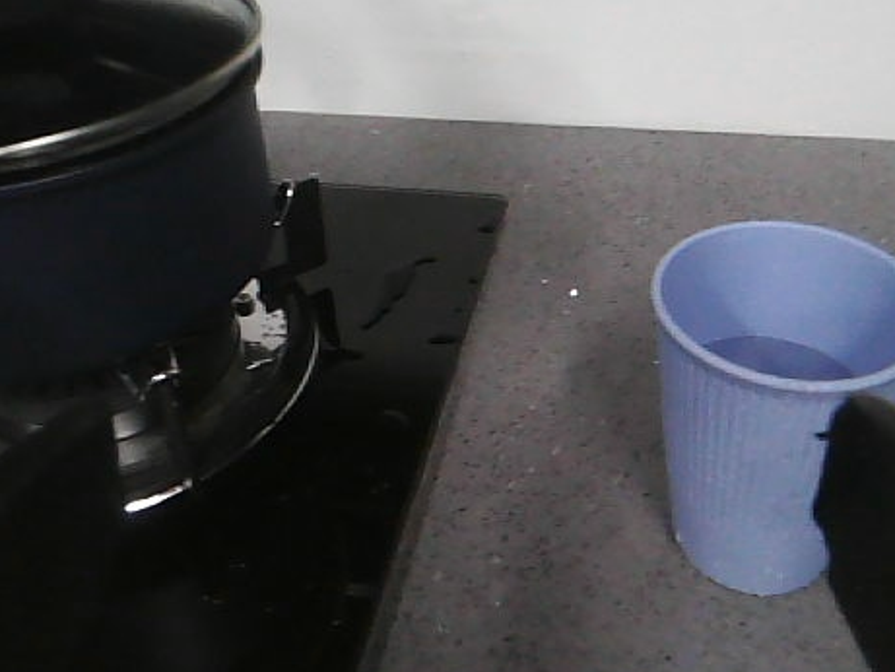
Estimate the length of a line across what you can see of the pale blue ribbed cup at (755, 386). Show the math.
True size ~ 12.1 cm
Edges: (679, 543), (832, 229)
Apparent size = sqrt((832 - 679)**2 + (543 - 229)**2) = 349 px
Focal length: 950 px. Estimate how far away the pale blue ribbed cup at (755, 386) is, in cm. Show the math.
Depth = focal length * true size / apparent size = 950 * 12.1 / 349 = 32.9 cm
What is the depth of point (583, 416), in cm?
39.9
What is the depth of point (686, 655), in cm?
30.7
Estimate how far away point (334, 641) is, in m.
0.309
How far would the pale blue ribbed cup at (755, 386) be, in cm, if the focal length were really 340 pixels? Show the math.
Depth = focal length * true size / apparent size = 340 * 12.1 / 349 = 11.8 cm
